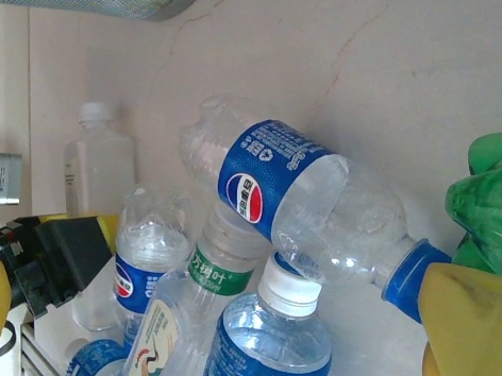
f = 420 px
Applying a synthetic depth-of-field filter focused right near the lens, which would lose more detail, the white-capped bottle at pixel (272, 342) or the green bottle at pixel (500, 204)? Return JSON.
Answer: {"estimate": "the white-capped bottle"}
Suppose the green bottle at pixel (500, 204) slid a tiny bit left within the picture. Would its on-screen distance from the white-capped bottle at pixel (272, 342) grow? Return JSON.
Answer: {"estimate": "no"}
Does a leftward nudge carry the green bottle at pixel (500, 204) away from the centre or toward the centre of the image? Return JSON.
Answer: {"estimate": "toward the centre"}
